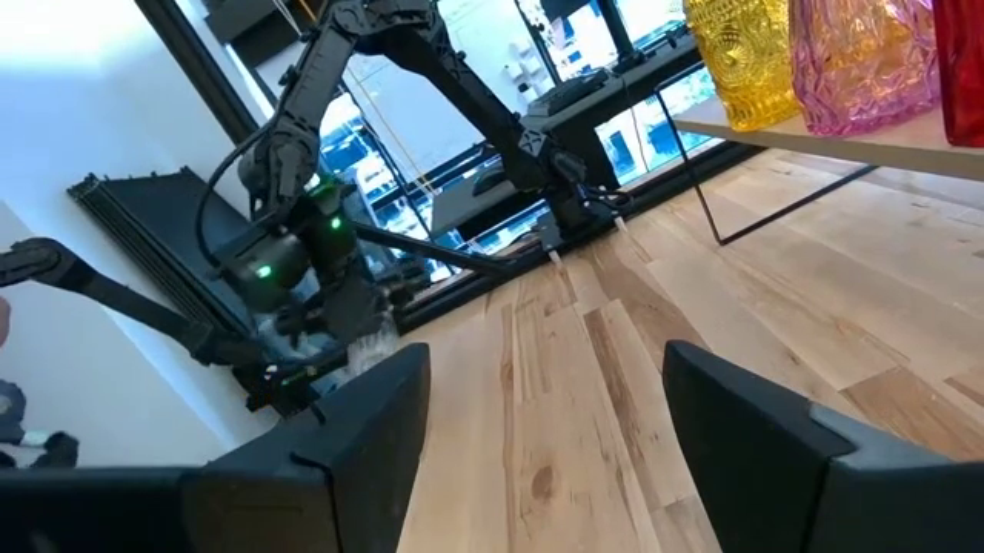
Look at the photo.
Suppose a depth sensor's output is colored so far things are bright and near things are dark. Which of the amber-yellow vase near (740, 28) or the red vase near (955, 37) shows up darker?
the red vase
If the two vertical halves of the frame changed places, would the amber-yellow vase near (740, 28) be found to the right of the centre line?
no
